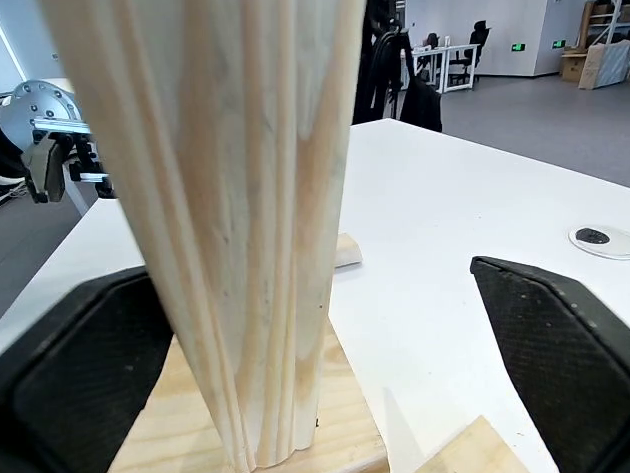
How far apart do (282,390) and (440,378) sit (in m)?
0.14

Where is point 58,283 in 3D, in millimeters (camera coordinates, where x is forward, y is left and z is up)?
(362, 297, -55)

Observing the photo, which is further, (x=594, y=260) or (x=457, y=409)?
(x=594, y=260)

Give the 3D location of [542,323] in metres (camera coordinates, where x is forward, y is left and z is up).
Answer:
(0.063, -0.049, -0.019)

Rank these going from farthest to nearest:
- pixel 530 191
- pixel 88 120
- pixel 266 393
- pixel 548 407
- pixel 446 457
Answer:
1. pixel 530 191
2. pixel 446 457
3. pixel 266 393
4. pixel 548 407
5. pixel 88 120

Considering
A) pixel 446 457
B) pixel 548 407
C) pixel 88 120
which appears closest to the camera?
pixel 88 120

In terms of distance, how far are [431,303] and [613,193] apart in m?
0.29

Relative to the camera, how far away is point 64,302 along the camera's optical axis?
6.3 centimetres

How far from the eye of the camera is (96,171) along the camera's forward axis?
271 mm

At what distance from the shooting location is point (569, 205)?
13.08 inches

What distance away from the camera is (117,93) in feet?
0.12

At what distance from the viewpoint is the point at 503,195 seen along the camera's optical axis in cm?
37.4

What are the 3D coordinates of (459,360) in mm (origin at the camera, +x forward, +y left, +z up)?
(192, -94, -81)

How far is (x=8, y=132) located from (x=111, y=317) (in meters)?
0.29

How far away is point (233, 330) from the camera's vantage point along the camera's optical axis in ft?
0.22

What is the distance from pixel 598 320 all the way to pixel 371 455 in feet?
0.32

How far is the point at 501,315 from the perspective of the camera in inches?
3.14

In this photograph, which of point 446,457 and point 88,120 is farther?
point 446,457

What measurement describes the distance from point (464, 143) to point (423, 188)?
0.21 m

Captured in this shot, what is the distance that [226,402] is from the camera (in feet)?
0.27

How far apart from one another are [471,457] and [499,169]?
1.359 feet

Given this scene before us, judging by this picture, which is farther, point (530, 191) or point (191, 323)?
point (530, 191)

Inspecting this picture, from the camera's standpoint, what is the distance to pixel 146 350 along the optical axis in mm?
75
